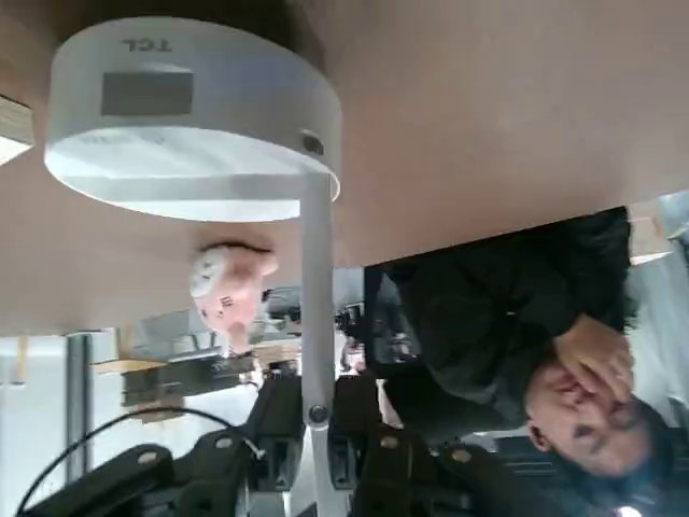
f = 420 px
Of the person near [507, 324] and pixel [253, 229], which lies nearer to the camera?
Pixel [253, 229].
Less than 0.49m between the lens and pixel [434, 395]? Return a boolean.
False
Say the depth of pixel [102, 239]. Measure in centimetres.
About 37.2cm.
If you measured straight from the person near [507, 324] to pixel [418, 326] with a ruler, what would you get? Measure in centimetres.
About 16.5cm.
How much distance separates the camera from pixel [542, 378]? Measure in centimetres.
About 69.3cm.
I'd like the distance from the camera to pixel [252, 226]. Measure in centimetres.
About 39.7cm.
